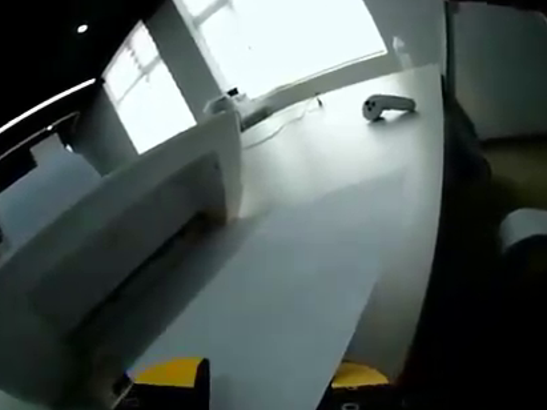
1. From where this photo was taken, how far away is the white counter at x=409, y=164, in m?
roughly 0.325 m
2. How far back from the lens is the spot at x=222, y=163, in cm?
roughly 34.6 cm
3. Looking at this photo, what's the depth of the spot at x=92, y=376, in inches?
roughly 7.6 in
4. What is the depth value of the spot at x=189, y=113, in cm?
roughly 318.9 cm
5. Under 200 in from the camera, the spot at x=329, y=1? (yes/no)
yes
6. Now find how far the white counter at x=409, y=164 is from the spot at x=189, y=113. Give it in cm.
roughly 326.9 cm
